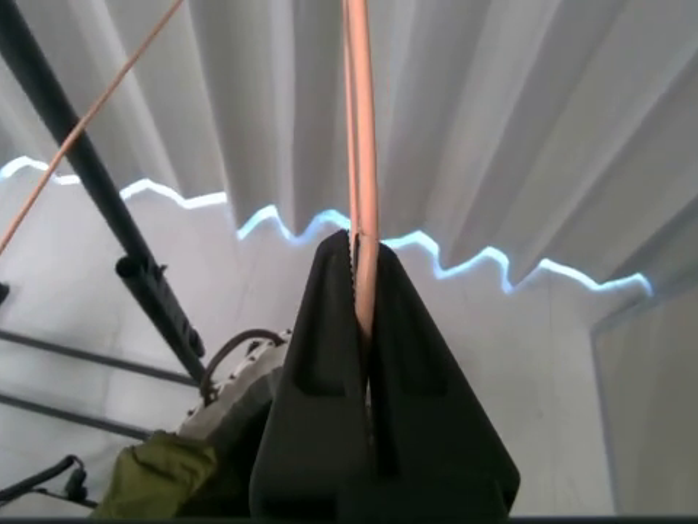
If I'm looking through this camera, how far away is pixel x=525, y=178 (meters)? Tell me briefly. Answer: 1.01 m.
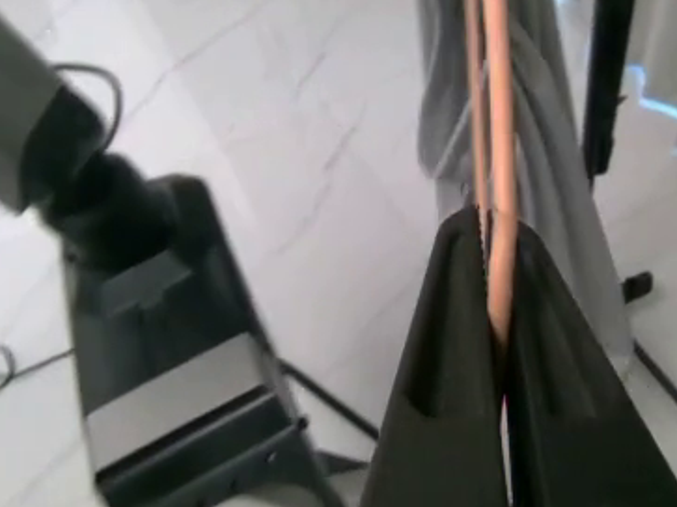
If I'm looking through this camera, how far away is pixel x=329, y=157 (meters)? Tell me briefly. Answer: 1.67 m.
